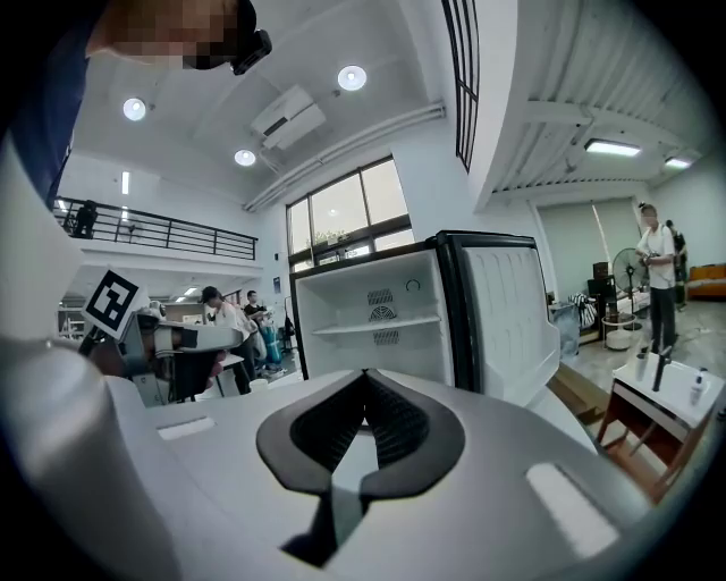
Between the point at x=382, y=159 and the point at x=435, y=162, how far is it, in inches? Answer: 56.3
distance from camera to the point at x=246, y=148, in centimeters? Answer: 300.6
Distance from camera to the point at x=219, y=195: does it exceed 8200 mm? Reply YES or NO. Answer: NO
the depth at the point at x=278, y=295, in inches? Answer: 175.7
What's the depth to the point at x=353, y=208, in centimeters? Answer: 400.5
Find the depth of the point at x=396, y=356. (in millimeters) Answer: 572
